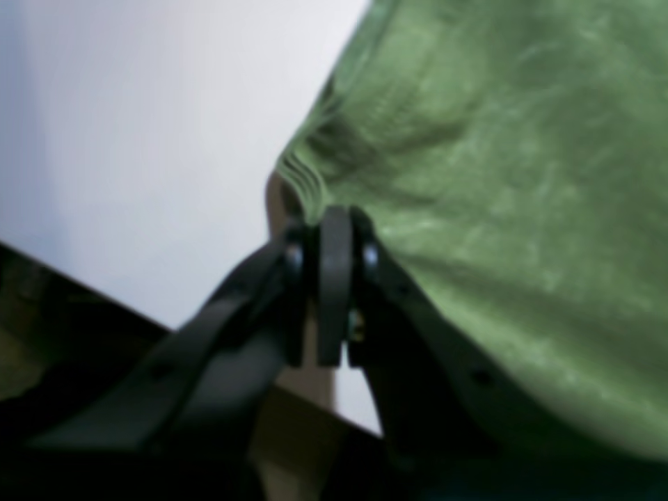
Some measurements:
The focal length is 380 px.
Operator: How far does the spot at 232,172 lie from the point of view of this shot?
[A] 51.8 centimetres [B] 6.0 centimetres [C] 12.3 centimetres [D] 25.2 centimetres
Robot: [C] 12.3 centimetres
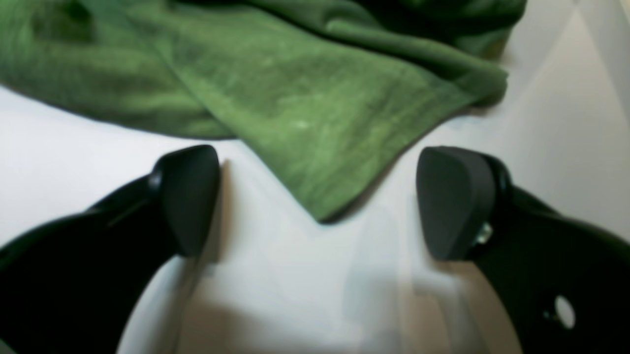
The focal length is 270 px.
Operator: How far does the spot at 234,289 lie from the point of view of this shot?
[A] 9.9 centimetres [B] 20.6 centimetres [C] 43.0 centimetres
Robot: [A] 9.9 centimetres
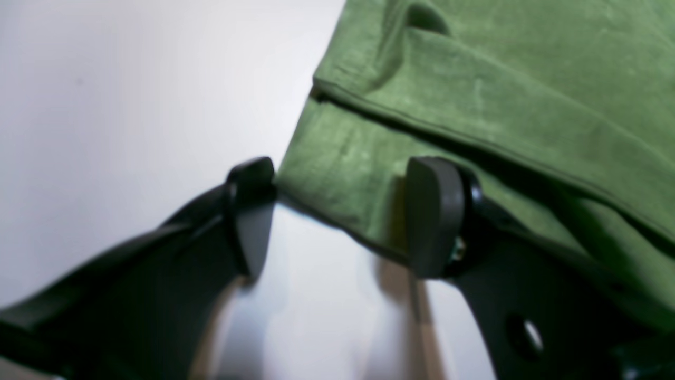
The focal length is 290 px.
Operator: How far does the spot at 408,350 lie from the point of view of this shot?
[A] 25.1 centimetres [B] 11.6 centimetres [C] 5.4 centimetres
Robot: [B] 11.6 centimetres
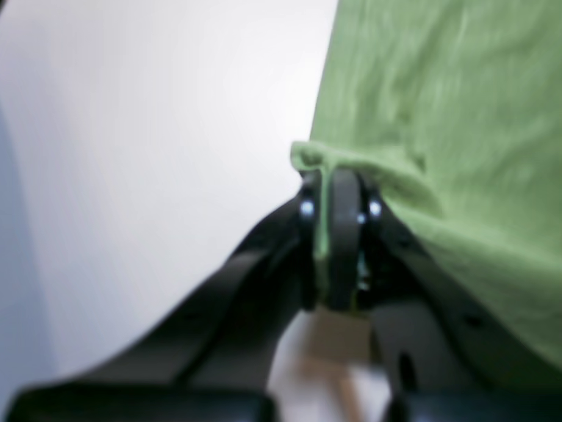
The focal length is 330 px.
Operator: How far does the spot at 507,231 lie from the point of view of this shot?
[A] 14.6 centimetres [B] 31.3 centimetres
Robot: [A] 14.6 centimetres
